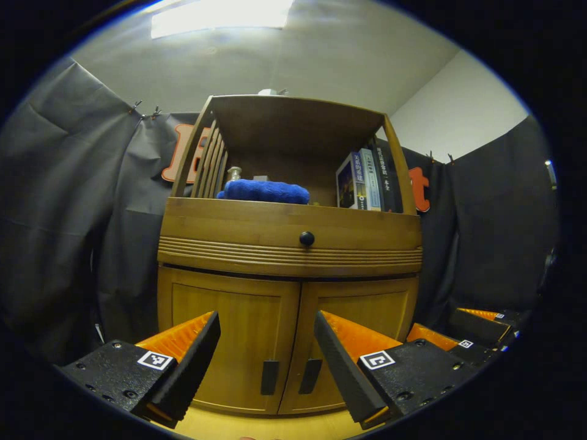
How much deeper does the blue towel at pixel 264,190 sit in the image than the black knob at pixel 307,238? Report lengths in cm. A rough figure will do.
6

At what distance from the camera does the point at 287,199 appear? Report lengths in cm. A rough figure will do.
38

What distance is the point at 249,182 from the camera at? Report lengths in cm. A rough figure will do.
38

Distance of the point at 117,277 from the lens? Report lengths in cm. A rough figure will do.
44

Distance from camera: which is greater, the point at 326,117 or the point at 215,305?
point at 326,117

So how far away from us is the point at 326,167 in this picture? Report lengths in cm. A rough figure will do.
77

